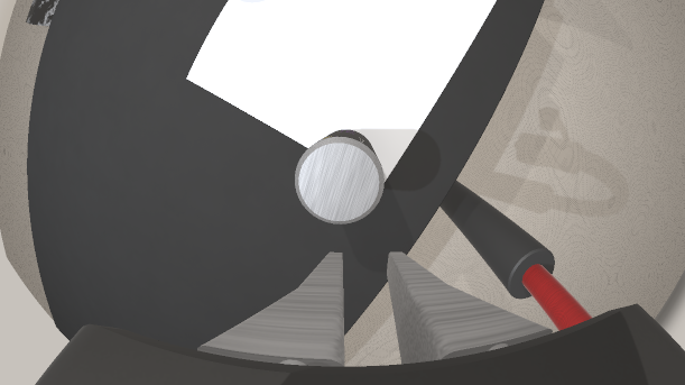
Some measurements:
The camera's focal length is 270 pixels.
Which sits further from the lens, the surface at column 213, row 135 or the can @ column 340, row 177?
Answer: I'd go with the surface at column 213, row 135.
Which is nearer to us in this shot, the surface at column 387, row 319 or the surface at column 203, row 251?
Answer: Closer: the surface at column 203, row 251
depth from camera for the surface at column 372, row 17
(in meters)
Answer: It's 0.262 meters away.
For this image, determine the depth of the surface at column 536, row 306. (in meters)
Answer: Maybe 1.371 meters.
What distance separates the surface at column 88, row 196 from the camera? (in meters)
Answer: About 0.352 meters from the camera.
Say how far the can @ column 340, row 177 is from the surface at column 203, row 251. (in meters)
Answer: Roughly 0.283 meters in a straight line.
